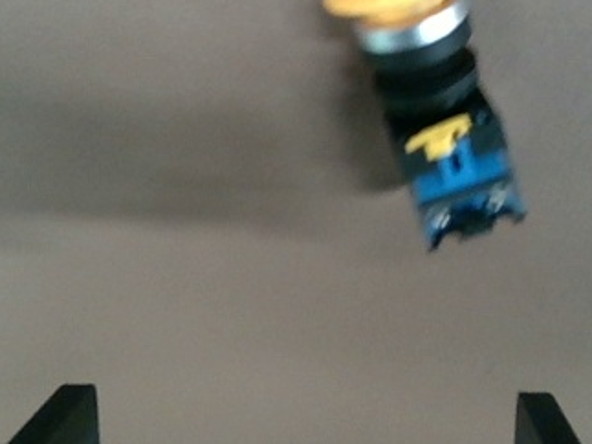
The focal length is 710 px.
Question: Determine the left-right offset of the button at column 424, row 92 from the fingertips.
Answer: Right 29 millimetres.

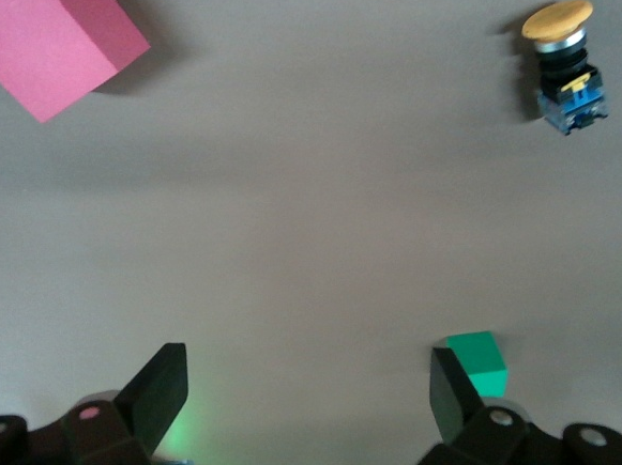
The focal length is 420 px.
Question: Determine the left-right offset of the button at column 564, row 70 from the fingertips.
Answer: Right 157 millimetres.

